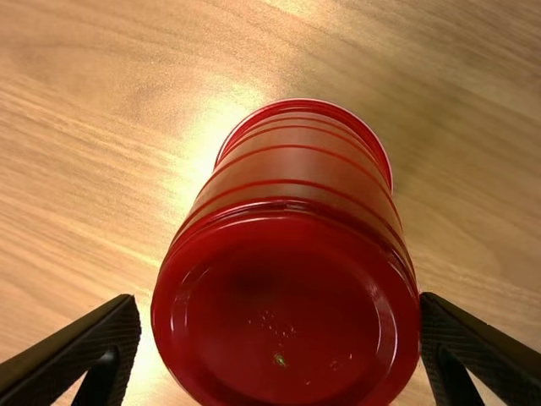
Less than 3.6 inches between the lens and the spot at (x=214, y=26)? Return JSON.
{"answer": false}

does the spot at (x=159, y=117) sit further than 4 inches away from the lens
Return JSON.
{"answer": true}

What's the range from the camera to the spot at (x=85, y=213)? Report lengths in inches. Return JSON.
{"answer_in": 7.8}

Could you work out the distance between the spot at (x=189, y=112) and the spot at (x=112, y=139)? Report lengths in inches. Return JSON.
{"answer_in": 1.9}

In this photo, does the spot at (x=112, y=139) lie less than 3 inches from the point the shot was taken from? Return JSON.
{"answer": false}

